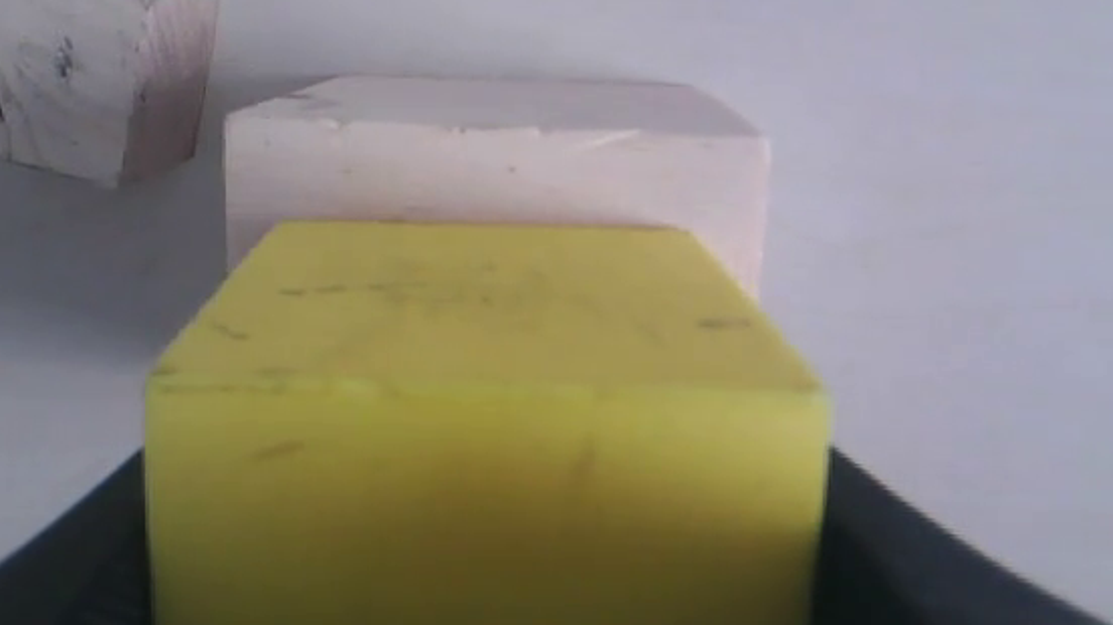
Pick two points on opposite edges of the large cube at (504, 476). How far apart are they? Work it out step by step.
Physical span ≈ 5.6 cm
Opposite edges: (148, 476), (823, 476)
Span in pixels = 823 − 148 = 675 px
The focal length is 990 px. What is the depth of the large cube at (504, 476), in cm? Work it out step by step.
Depth = focal length × physical span ÷ span in pixels = 990 × 5.6 ÷ 675 = 8.2 cm
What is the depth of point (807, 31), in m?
0.21
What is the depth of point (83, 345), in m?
0.25
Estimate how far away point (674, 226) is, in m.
0.15
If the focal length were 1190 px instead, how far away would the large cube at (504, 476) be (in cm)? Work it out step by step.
Depth = focal length × physical span ÷ span in pixels = 1190 × 5.6 ÷ 675 = 9.9 cm
